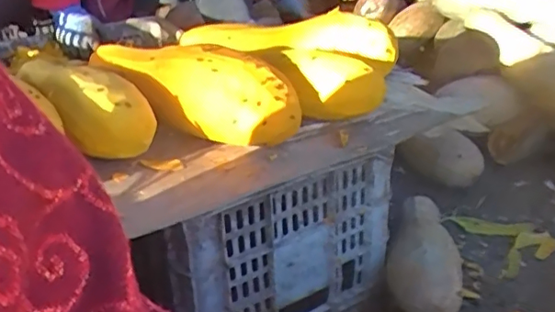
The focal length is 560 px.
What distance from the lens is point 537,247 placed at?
934 mm

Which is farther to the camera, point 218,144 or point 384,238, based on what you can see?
point 384,238

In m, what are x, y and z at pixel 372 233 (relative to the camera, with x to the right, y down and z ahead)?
(0.137, 0.112, 0.814)

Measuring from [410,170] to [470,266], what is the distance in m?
0.278

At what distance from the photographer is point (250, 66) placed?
2.430 feet

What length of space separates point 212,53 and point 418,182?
1.776 ft

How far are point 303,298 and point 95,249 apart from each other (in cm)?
64.5

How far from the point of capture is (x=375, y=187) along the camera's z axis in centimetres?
78.1

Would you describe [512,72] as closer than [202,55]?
No

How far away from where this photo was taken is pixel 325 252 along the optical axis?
0.778 m

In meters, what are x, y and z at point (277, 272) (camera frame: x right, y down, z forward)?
(0.001, 0.155, 0.754)

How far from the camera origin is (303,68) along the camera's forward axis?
0.838 metres

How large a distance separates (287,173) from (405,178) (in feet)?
1.645

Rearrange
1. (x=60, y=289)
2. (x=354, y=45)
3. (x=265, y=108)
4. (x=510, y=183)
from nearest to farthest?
1. (x=60, y=289)
2. (x=265, y=108)
3. (x=354, y=45)
4. (x=510, y=183)

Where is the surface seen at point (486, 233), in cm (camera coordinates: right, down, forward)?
(36.1, 13.4, 97.3)

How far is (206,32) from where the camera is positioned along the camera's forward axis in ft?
3.406

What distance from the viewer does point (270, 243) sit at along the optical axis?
2.379 ft

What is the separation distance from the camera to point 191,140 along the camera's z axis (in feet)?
2.527

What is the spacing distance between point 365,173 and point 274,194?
0.136m

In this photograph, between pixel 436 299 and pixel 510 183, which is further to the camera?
pixel 510 183

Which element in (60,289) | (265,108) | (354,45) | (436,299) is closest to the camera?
(60,289)

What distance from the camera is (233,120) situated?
0.742 meters

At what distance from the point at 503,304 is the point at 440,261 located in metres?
0.130
